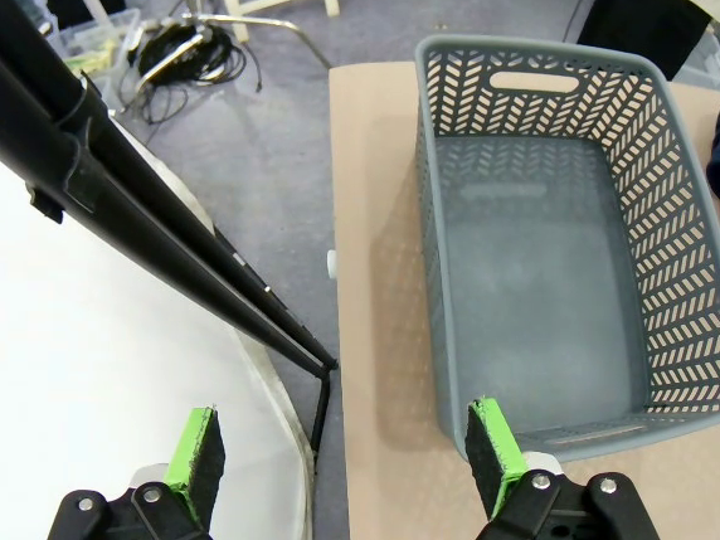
* **distance camera to the grey floor at (271,155) (mm):** 1463
* **point (555,18) camera depth (mm):** 1663
* **estimated 3D distance, point (222,370) to the grey floor at (271,155) (mm):** 881
* **closest between point (184,47) and point (684,470):** point (684,470)
* **far object point (427,429) vs point (222,370):** point (222,370)
* **distance from point (400,351) to point (588,511) (mm):** 289
* **point (400,351) depth estimate (mm):** 372
